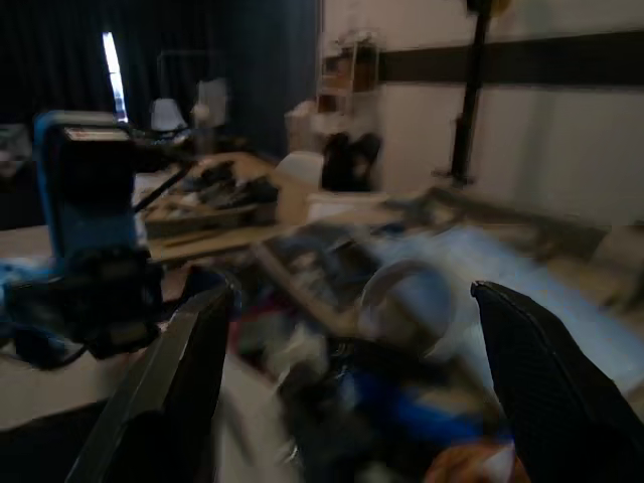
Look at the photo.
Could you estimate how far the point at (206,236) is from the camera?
Approximately 86.1 cm.
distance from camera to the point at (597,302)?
That's 30.1 cm.
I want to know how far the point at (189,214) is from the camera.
That's 84.0 cm.
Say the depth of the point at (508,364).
Somewhere near 8.7 cm.
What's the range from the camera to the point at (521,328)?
8.2 cm or so.
